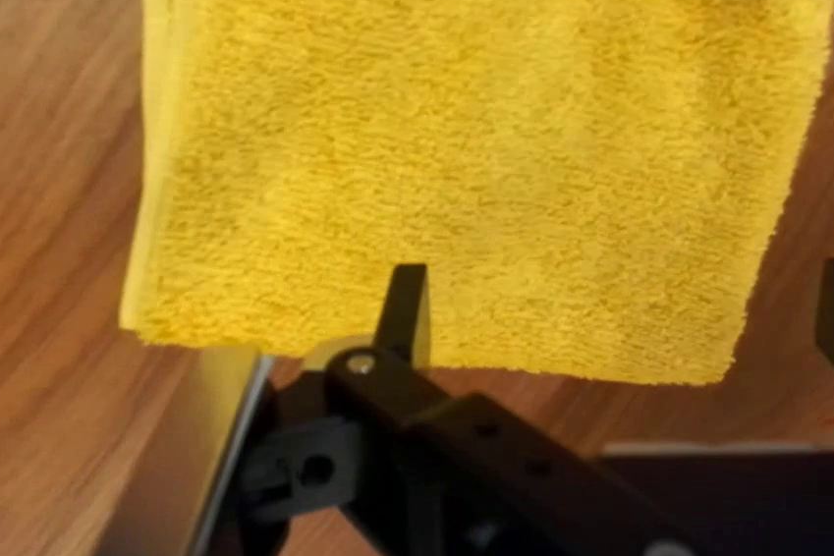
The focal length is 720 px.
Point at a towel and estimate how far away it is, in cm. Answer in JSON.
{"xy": [482, 106], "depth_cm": 21.0}
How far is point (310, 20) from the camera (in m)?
0.195
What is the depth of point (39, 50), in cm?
19.7
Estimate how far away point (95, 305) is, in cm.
22.2
